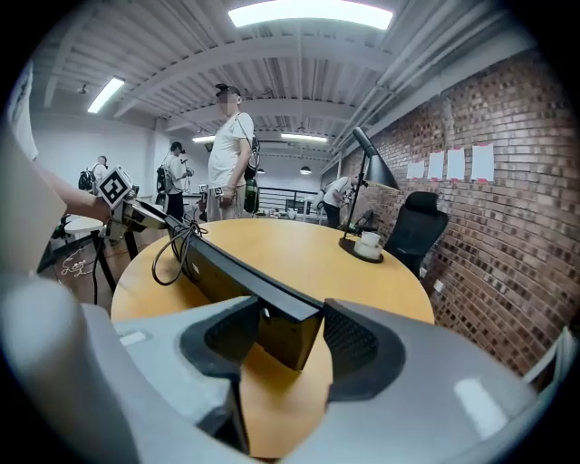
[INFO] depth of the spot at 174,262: 32 cm
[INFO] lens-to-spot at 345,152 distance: 426 cm
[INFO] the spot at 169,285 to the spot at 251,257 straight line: 23 cm
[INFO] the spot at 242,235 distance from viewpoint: 59 cm
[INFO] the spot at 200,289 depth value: 24 cm
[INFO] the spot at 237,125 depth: 93 cm
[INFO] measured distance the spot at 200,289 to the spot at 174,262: 17 cm
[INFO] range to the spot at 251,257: 41 cm
